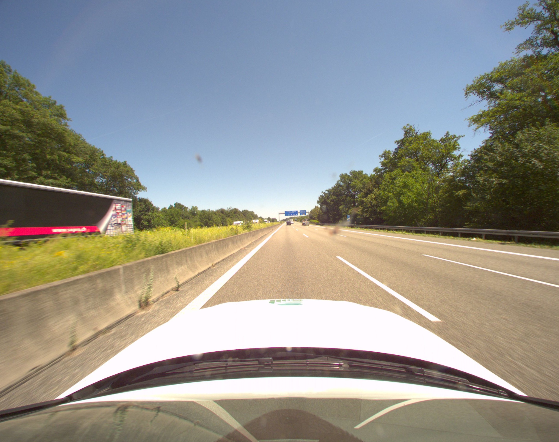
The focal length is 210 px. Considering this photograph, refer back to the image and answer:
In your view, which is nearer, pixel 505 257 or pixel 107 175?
pixel 505 257

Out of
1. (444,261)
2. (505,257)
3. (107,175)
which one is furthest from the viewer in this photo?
(107,175)

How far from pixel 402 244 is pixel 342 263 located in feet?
24.4

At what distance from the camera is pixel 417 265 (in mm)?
6962

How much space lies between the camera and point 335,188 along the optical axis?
72.5m

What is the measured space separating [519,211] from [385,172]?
4345 cm

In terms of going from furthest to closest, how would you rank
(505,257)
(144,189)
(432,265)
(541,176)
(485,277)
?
(144,189) → (541,176) → (505,257) → (432,265) → (485,277)

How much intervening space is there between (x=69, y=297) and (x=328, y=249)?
405 inches

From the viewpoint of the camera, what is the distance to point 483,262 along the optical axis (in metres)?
7.18

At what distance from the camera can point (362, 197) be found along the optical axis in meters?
55.7

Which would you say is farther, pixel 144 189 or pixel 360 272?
pixel 144 189

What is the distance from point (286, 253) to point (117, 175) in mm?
60919

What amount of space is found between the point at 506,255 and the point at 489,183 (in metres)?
10.8

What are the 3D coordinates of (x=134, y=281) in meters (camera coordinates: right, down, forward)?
(-2.74, 1.13, 3.84)

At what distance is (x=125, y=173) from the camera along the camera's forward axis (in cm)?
5041

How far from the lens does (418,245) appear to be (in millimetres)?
12065

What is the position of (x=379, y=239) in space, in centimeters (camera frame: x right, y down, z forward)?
(767, 155, 1674)

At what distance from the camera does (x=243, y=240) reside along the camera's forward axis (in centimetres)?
1375

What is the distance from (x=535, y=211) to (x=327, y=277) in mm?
19095

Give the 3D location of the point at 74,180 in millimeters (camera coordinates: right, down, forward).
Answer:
(-41038, -7630, 41174)

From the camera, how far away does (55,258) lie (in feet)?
10.0

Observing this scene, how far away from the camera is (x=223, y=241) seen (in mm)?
9469

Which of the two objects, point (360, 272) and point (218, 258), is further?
point (218, 258)
